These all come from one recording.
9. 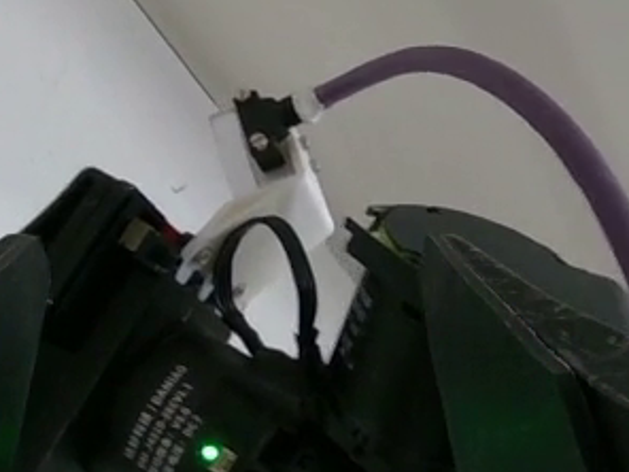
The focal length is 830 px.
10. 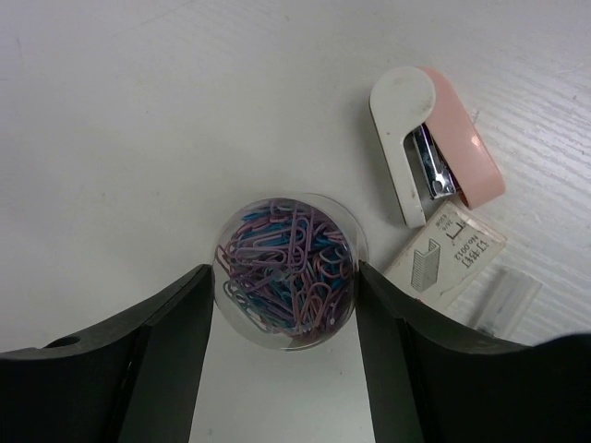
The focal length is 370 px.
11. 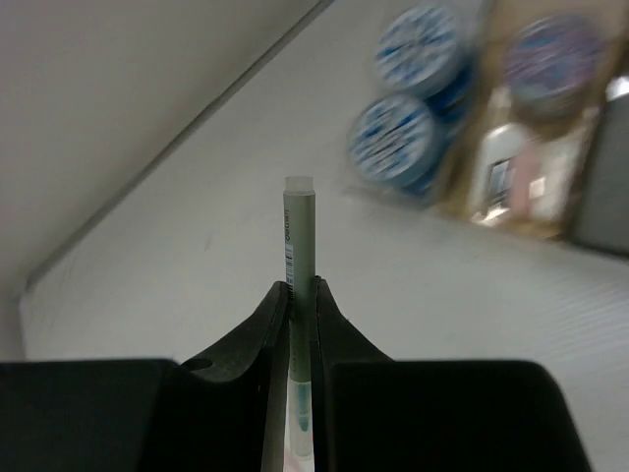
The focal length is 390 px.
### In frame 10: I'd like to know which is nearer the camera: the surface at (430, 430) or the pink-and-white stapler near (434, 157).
the surface at (430, 430)

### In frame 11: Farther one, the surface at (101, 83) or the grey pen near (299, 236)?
the surface at (101, 83)

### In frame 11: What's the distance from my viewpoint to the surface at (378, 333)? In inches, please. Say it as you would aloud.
fourteen inches

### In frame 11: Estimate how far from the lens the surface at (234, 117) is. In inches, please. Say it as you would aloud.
eighteen inches

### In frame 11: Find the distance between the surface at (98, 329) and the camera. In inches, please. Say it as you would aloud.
twenty-three inches

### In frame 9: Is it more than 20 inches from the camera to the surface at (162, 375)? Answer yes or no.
no

